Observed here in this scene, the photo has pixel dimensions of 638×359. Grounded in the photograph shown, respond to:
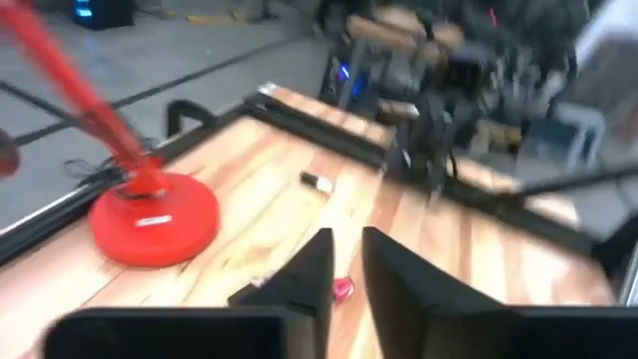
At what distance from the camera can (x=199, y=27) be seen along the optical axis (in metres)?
3.47

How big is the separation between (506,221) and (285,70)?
2.75 metres

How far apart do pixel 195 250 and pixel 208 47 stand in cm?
321.0

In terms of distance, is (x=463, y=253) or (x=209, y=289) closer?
(x=209, y=289)

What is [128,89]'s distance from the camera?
2.23 m

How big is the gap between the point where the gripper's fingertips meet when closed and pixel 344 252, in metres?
0.35

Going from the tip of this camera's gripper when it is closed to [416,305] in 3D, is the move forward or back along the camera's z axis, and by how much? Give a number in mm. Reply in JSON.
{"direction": "back", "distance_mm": 48}

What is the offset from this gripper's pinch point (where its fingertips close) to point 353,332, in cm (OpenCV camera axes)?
(2.6, 15.0, 25.4)

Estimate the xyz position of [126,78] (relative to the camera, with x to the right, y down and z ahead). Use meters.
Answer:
(-1.422, -0.761, 2.333)

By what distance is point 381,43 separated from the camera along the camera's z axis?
5.494ft

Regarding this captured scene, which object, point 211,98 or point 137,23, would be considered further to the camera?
point 137,23

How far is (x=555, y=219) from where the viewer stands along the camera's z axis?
1.989ft

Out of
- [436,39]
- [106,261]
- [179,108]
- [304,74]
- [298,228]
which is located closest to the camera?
[106,261]

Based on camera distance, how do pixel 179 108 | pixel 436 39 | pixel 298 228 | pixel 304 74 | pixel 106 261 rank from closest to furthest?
pixel 106 261, pixel 298 228, pixel 179 108, pixel 436 39, pixel 304 74

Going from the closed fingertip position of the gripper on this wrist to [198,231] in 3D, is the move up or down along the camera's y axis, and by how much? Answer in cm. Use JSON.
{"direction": "down", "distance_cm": 4.1}

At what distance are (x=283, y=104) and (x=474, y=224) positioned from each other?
18.25 inches

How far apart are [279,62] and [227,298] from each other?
10.126 ft

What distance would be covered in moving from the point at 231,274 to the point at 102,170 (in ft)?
0.76

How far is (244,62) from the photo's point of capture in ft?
9.71

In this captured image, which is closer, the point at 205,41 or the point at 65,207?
the point at 65,207

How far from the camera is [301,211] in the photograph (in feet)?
1.62

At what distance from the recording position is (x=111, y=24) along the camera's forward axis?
9.672ft

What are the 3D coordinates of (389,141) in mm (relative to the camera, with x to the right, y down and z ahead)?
(148, -91, 705)

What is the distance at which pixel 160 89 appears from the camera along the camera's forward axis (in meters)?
2.33

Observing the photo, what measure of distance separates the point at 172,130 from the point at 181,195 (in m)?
0.20

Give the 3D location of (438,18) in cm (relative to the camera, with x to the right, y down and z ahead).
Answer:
(60.6, -85.1, 166.1)

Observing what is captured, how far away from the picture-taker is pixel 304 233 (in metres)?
0.46
